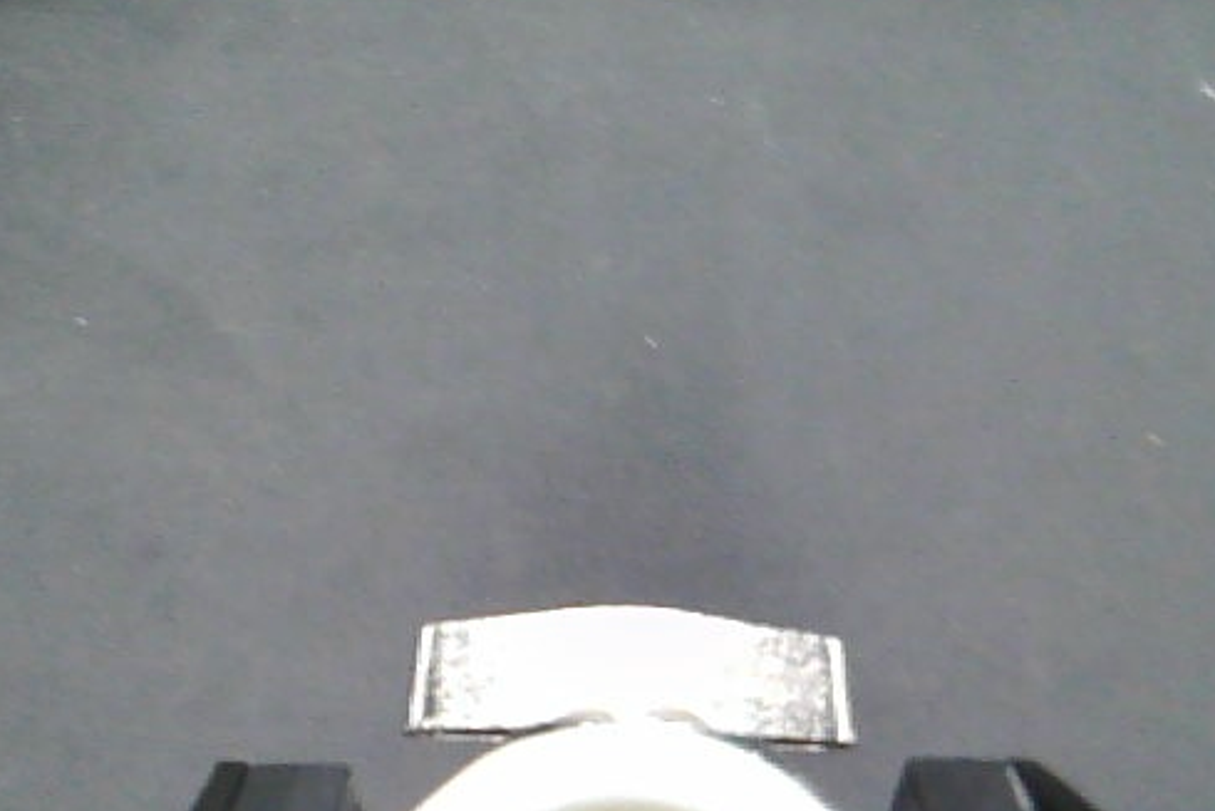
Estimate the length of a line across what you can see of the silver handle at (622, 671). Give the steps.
Actual span ≈ 4.9 cm
Endpoints: (414, 666), (845, 678)
Span in the image = √((845 - 414)² + (678 - 666)²) = 431 px
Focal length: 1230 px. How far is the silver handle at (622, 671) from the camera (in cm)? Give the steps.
Distance = focal length × actual span / span in the image = 1230 × 4.9 / 431 = 14.0 cm
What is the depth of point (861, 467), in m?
0.55
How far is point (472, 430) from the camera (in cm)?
55.6
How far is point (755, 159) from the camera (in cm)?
66.2
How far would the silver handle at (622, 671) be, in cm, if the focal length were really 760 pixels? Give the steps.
Distance = focal length × actual span / span in the image = 760 × 4.9 / 431 = 8.6 cm
